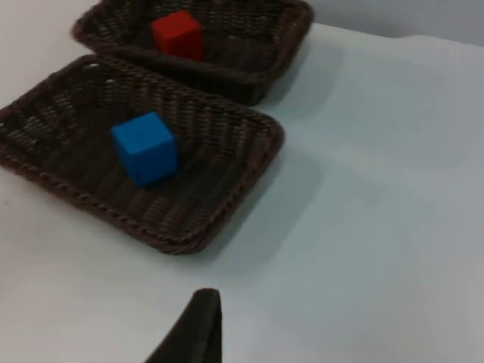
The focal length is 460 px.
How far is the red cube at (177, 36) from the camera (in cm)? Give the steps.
True span ≈ 6.4 cm
Endpoints: (154, 37), (202, 35)
Span in the image = √((202 − 154)² + (37 − 35)²) = 48 px
Distance from the camera = focal length × true span / span in the image = 460 × 6.4 / 48 = 61.3 cm
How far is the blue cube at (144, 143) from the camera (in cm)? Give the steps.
True span ≈ 6.8 cm
Endpoints: (134, 118), (158, 178)
Span in the image = √((158 − 134)² + (178 − 118)²) = 65 px
Distance from the camera = focal length × true span / span in the image = 460 × 6.8 / 65 = 48.1 cm
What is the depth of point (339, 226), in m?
0.472
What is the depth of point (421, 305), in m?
0.413
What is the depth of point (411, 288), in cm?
42.5
